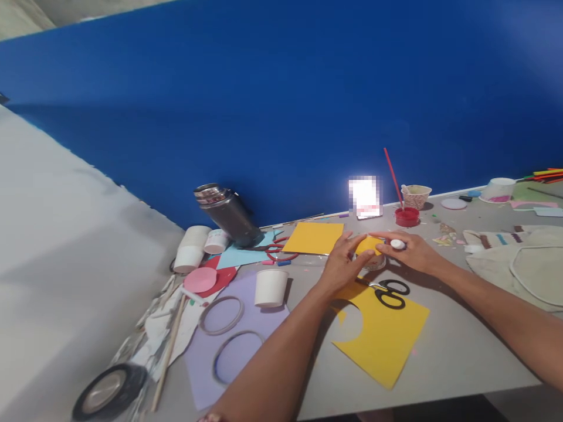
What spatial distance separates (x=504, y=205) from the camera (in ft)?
1.239

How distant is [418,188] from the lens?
47.2cm

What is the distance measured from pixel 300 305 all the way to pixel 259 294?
0.110 m

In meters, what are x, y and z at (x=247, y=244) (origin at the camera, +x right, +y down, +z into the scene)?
(-0.093, 0.132, 0.580)

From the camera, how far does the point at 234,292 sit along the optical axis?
44.5 centimetres

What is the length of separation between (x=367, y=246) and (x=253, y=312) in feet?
0.930

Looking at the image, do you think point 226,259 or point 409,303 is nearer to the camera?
point 409,303

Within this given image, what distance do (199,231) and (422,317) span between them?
0.623 m

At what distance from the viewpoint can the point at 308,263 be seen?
1.475 feet

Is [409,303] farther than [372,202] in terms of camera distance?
No

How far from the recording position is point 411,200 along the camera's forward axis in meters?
0.462

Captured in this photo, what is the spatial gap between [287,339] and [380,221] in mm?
414

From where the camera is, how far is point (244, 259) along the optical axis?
0.536m

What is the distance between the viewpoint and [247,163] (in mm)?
1124

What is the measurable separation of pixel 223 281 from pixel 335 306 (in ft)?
0.922

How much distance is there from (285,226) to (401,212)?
35.8 cm

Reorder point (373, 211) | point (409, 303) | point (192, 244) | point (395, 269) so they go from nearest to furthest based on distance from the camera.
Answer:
point (409, 303) → point (395, 269) → point (373, 211) → point (192, 244)

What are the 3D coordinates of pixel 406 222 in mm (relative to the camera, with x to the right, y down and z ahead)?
(330, 42, 435)

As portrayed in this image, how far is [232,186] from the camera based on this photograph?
1163 mm

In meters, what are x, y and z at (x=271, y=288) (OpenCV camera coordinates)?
(-0.017, 0.200, 0.373)

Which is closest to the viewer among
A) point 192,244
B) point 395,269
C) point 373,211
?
point 395,269

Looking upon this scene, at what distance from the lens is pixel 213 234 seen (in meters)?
0.604
